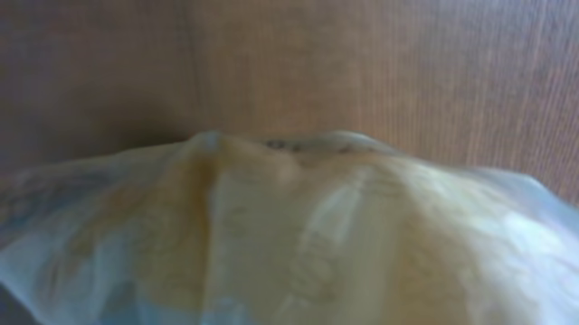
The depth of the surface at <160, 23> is 140 millimetres.
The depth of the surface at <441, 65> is 133 millimetres.
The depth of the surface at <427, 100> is 140 millimetres.
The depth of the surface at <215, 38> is 140 millimetres.
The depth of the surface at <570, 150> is 142 millimetres.
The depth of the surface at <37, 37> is 150 millimetres.
